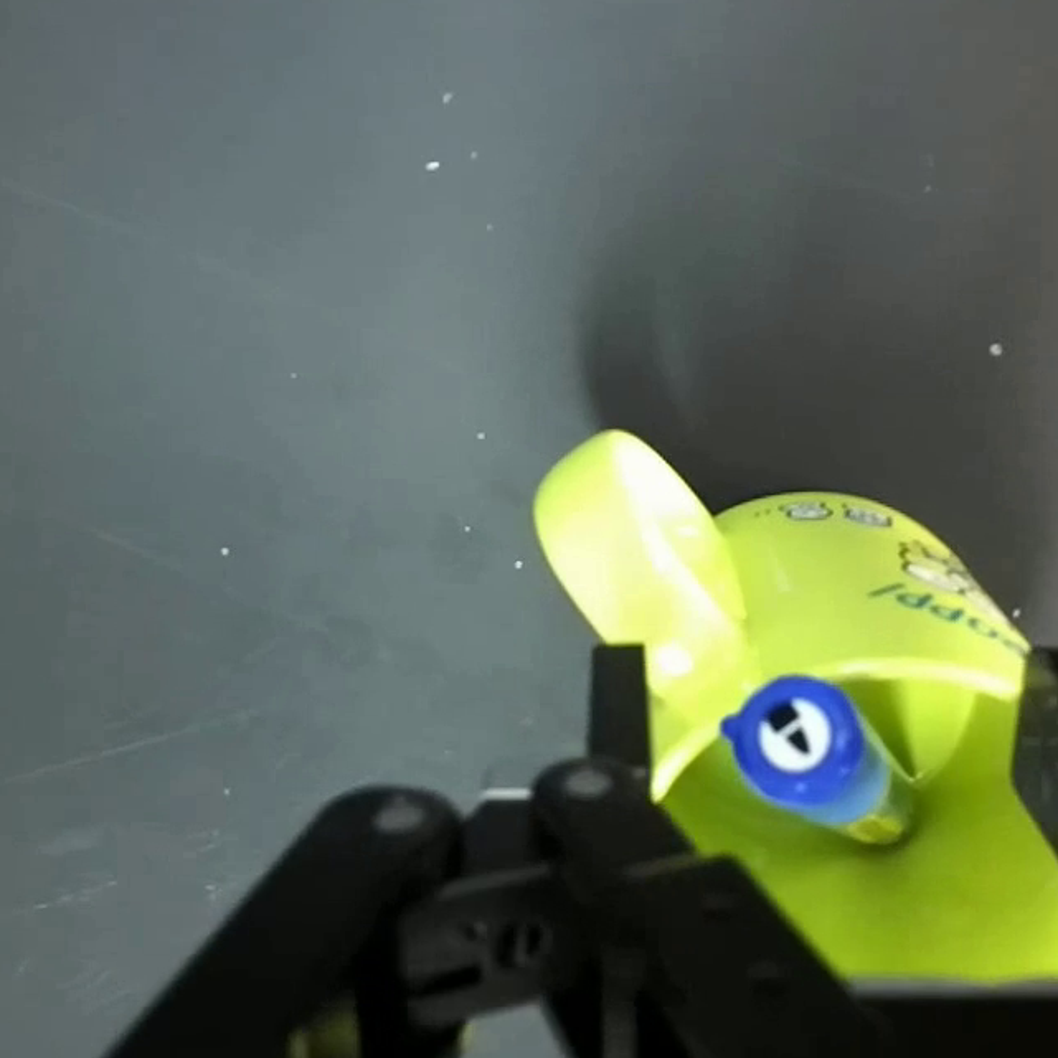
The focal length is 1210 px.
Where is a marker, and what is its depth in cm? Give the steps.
Location: (821, 771)
Edges: (774, 804), (872, 733)
Span in pixels = sqrt((872 - 774)^2 + (804 - 733)^2) = 121 px
True span ≈ 1.6 cm
Depth = focal length * true span / span in pixels = 1210 * 1.6 / 121 = 16.0 cm
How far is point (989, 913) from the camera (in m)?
0.226
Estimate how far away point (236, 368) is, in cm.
25.5
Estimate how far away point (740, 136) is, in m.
0.238
